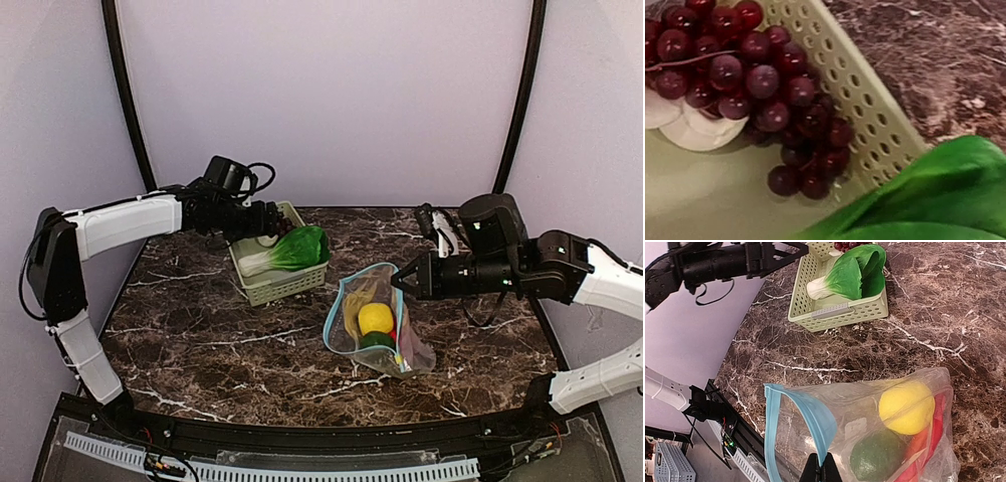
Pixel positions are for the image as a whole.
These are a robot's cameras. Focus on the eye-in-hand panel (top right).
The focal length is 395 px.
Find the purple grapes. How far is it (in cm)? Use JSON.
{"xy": [753, 82], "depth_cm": 21.2}
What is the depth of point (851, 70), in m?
0.239
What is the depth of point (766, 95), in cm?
21.8
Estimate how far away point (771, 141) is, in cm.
28.1
